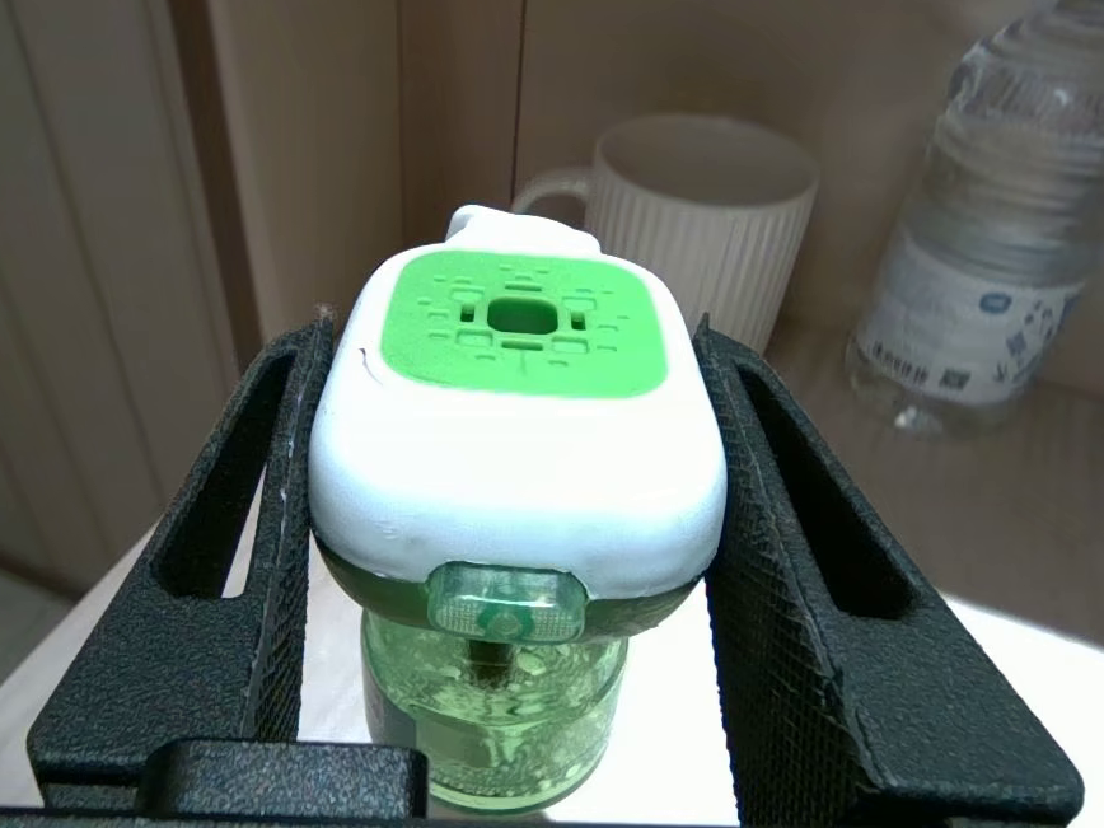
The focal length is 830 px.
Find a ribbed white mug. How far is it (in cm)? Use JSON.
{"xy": [702, 219], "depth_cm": 31.7}
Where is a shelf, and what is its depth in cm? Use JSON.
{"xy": [1084, 485], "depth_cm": 33.6}
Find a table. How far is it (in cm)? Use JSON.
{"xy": [1084, 725], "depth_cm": 25.6}
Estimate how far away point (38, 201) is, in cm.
67.8
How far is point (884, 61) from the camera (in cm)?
33.5
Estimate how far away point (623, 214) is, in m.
0.337
